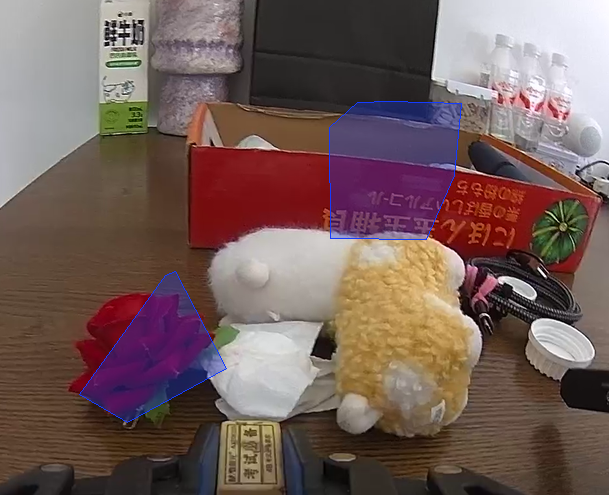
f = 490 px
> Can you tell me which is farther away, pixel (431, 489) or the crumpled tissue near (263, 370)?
the crumpled tissue near (263, 370)
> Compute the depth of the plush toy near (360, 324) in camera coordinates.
19 centimetres
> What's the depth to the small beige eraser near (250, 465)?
12 centimetres
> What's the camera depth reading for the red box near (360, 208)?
33 centimetres
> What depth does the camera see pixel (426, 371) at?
17 centimetres
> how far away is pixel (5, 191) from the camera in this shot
79 centimetres
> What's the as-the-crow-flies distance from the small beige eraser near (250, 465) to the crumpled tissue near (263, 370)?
6 centimetres
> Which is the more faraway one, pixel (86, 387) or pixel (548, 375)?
pixel (548, 375)
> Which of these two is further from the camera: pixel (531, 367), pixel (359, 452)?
pixel (531, 367)
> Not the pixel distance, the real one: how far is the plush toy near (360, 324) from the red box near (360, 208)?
16 centimetres
